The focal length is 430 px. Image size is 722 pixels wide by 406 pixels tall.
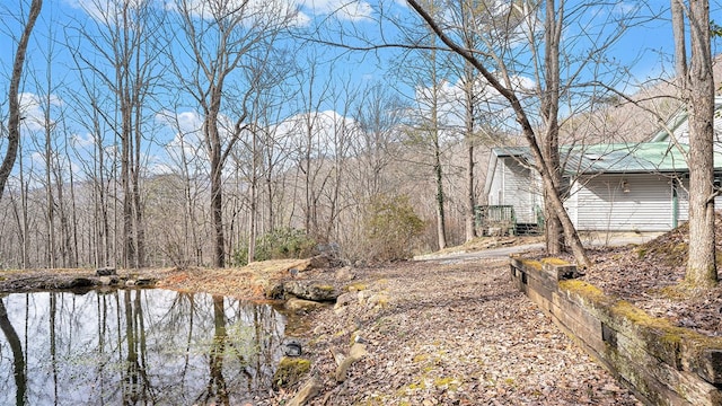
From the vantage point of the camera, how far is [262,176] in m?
16.4

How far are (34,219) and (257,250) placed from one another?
23.3 meters

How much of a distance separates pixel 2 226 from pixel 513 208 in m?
31.7

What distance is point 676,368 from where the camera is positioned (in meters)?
2.22

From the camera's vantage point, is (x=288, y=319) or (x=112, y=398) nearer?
(x=112, y=398)

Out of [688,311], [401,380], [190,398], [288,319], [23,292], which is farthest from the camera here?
[23,292]

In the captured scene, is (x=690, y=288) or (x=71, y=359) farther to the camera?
(x=71, y=359)

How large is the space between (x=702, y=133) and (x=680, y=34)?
54.0 inches

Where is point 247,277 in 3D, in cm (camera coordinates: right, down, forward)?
(-301, 199, 1141)

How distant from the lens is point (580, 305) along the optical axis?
3.52 metres

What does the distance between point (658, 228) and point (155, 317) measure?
55.4 ft

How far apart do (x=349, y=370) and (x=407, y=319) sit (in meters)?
1.38

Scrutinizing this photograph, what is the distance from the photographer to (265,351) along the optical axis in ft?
21.0

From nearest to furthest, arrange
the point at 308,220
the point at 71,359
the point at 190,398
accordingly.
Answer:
the point at 190,398 < the point at 71,359 < the point at 308,220

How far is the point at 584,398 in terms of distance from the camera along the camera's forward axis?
270cm

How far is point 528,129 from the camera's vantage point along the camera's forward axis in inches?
200

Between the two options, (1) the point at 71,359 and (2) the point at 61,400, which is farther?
(1) the point at 71,359

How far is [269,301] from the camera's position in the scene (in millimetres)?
9930

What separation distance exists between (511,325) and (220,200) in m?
11.7

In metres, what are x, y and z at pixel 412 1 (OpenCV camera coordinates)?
(0.48, -1.87, 4.00)

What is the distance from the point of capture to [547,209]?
6.54 meters

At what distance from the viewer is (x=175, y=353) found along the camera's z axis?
645cm

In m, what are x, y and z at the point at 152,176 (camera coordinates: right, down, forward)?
(-8.77, -1.12, 18.11)
